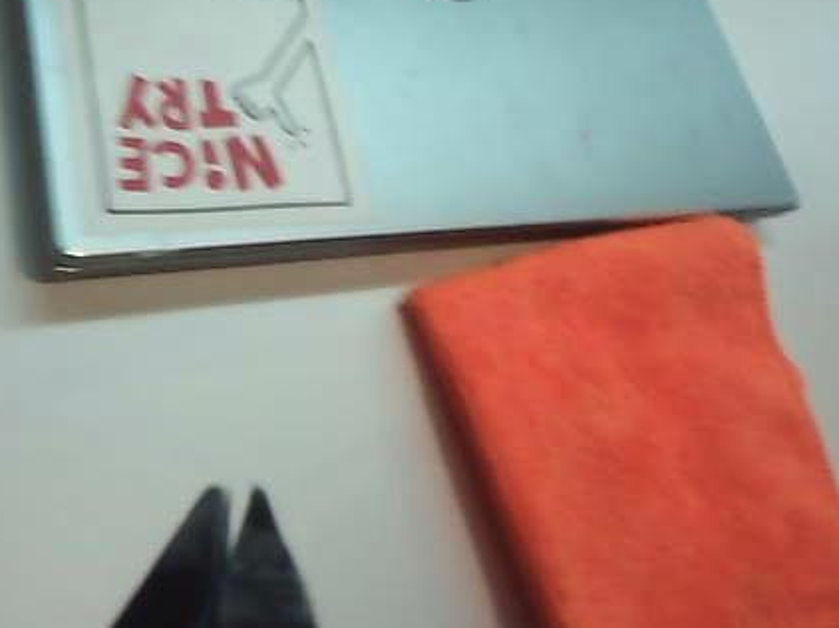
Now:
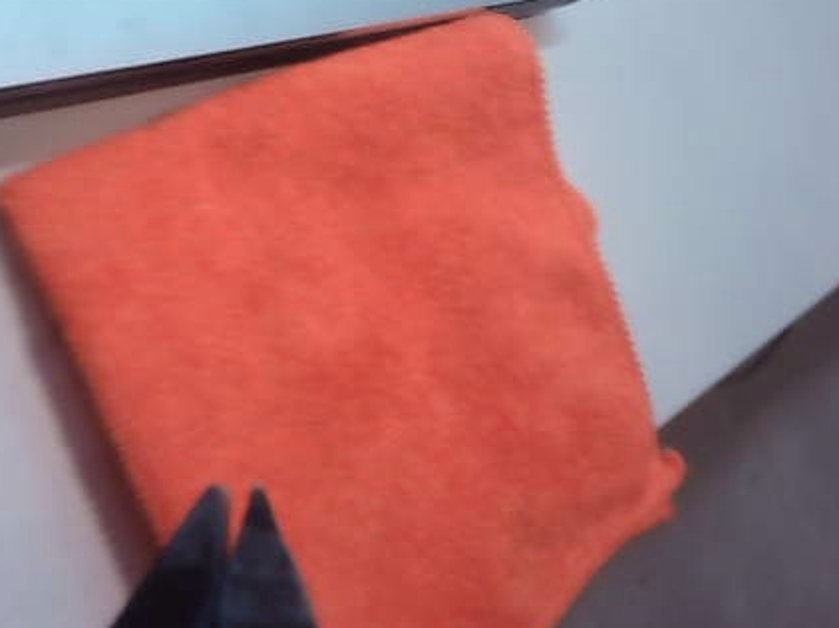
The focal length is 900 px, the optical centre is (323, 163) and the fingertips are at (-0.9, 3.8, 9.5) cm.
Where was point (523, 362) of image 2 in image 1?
[750, 475]
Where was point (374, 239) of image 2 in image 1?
[639, 365]
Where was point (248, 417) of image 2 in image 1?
[561, 468]
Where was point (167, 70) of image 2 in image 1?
[508, 231]
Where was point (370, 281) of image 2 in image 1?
[637, 394]
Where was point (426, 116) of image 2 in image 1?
[675, 283]
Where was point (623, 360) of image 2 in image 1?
[828, 491]
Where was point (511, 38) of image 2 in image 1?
[738, 235]
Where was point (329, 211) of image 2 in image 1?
[608, 340]
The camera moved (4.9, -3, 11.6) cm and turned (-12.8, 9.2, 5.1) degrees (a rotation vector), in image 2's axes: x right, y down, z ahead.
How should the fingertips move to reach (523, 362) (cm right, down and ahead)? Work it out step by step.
Match in image 1: (750, 475)
Lens distortion: small
With the camera's turn undone = (750, 475) rotated by (12.8, -9.2, -5.1) degrees = (584, 222)
Parallax in y = 222 − 362 = -140 px
Pixels from centre = 222 − 163 = 59 px
Depth = (focal length × move down − pixels from centre × move ahead) / parallax = (900 × (-3) − 59 × 11.6) / (-140) = (-2700 − 684.4) / (-140) = -3384.4 / (-140) = 24.2 cm
Right of the camera = (x − centre x) × depth / focal length = (523 − 323) × 24.2 / 900 = 5.4 cm
Down from the camera = (y − centre y) × depth / focal length = (362 − 163) × 24.2 / 900 = 5.4 cm
From the fingertips = (right, down, depth) − fingertips = (5.4, 5.4, 24.2) − (-0.9, 3.8, 9.5) = (6.3, 1.6, 14.7) cm
Between the fingers? no
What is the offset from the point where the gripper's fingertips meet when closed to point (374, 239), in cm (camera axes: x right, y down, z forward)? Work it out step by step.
Match in image 1: (639, 365)
Lens distortion: small
With the camera's turn undone = (639, 365) rotated by (12.8, -9.2, -5.1) degrees = (486, 136)
Parallax in x = 486 − 374 = 112 px
Pixels from centre = 486 − 323 = 163 px
Depth = (focal length × move right − pixels from centre × move ahead) / parallax = (900 × 4.9 − 163 × 11.6) / 112 = (4410 − 1890.8) / 112 = 2519.2 / 112 = 22.5 cm
Right of the camera = (x − centre x) × depth / focal length = (374 − 323) × 22.5 / 900 = 1.3 cm
Down from the camera = (y − centre y) × depth / focal length = (239 − 163) × 22.5 / 900 = 1.9 cm
From the fingertips = (right, down, depth) − fingertips = (1.3, 1.9, 22.5) − (-0.9, 3.8, 9.5) = (2.2, -1.9, 13.0) cm
Between the fingers? no
